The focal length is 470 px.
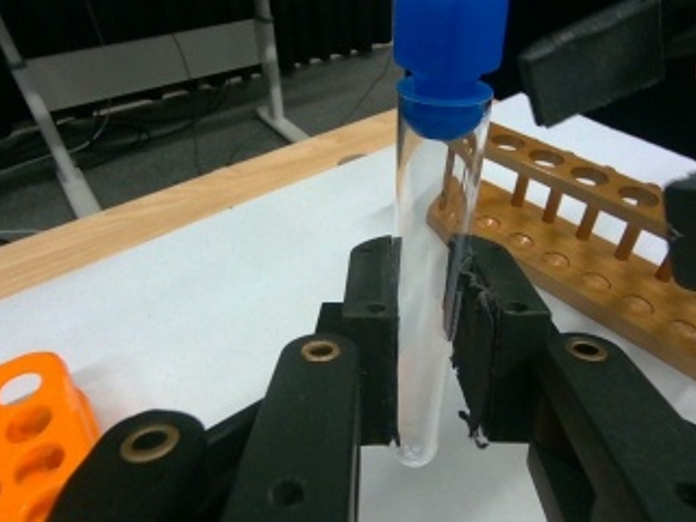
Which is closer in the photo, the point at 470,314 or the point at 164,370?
the point at 470,314

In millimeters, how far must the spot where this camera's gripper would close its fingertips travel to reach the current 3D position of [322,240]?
266

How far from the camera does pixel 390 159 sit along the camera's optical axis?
46.6cm

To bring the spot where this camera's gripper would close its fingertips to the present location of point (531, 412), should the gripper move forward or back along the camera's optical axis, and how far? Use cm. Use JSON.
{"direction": "back", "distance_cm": 3.7}

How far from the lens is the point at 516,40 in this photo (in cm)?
115.1

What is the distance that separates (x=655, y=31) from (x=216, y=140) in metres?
1.84

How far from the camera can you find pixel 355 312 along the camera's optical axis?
0.252ft

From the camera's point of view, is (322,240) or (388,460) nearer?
(388,460)

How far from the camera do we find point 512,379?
7.4 cm

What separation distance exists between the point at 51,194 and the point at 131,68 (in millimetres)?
484

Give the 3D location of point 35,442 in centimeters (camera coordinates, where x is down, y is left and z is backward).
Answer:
(7.5, 12.8, -20.3)

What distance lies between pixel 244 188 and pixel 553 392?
1.426 feet

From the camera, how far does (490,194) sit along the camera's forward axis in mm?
389

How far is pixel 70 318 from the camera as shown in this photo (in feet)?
1.05

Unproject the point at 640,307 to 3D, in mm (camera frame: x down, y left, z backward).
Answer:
(30, -190, -292)

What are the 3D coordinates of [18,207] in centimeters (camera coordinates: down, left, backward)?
(-16.7, 102.4, -154.1)

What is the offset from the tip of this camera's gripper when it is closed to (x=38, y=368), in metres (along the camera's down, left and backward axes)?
(0.043, 0.164, -0.120)

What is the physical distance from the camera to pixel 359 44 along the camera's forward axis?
248.4 centimetres

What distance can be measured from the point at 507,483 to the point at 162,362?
0.21m

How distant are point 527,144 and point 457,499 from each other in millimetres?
222

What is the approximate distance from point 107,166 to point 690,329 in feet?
5.94

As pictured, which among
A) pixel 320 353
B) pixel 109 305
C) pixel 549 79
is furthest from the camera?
pixel 109 305

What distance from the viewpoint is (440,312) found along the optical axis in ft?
0.26

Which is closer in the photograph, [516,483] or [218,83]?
[516,483]

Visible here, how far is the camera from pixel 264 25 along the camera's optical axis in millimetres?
1633

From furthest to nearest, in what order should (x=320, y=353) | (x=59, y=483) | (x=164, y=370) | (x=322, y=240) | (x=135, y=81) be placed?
1. (x=135, y=81)
2. (x=322, y=240)
3. (x=164, y=370)
4. (x=59, y=483)
5. (x=320, y=353)

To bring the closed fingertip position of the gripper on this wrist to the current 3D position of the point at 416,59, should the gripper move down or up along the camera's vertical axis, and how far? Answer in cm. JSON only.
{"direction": "up", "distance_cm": 3.2}
